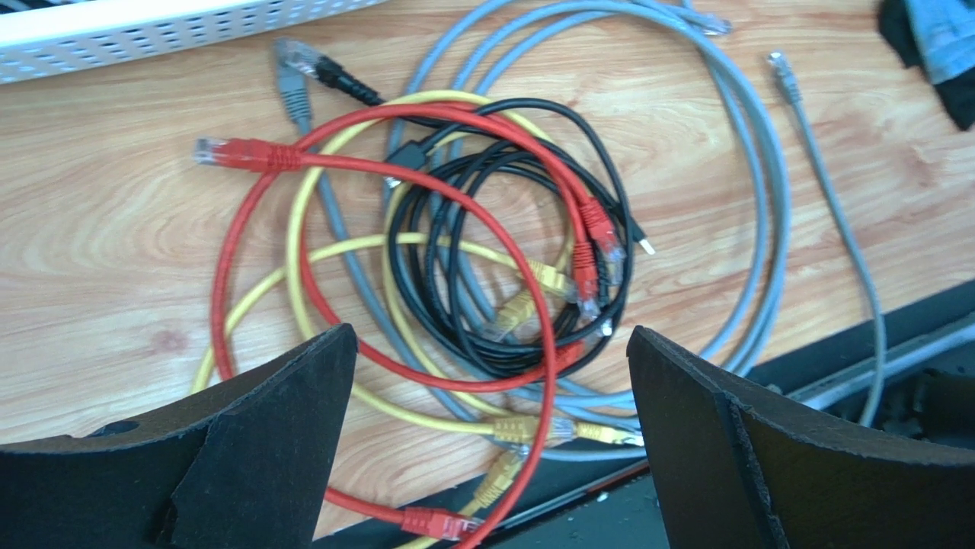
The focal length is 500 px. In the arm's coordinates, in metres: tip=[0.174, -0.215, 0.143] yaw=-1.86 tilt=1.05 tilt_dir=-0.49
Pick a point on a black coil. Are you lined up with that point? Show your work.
Black coil: at (458, 315)
Going straight down, the gripper lands at: (411, 345)
Error right in the image ≈ 0.021 m
Error up in the image ≈ 0.016 m
Image right, in the arm's axes = (cos(yaw), sin(yaw)) = (cos(-1.86), sin(-1.86)) = (-0.285, -0.958)
Image up, in the arm's axes = (-sin(yaw), cos(yaw)) = (0.958, -0.285)
Move = error right × image right + error up × image up = 0.021 × (-0.285, -0.958) + 0.016 × (0.958, -0.285) = (0.009, -0.025) m
Goal = tip + move = (0.174, -0.215) + (0.009, -0.025) = (0.183, -0.240) m
Length of the move = √(0.009² + (-0.025)²) = 0.027 m
Lined up (within 0.02 m)? 0.027 ≥ 0.02, so no
